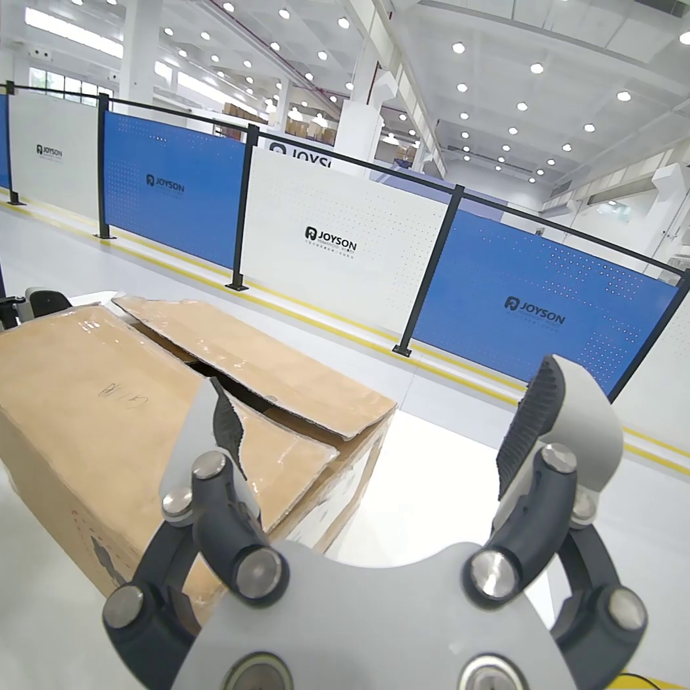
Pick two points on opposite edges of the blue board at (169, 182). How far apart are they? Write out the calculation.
Physical size ≈ 88.8 cm
Opposite edges: (157, 241), (182, 128)
Size in the image = √((182 - 157)² + (241 - 128)²) = 116 px
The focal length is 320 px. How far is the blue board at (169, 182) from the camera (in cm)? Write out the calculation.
Distance = focal length × physical size / size in the image = 320 × 88.8 / 116 = 245.0 cm
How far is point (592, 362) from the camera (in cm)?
209.6
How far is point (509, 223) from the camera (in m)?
2.00
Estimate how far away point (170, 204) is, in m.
2.40
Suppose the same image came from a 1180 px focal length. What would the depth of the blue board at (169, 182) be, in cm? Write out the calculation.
Distance = focal length × physical size / size in the image = 1180 × 88.8 / 116 = 903.3 cm
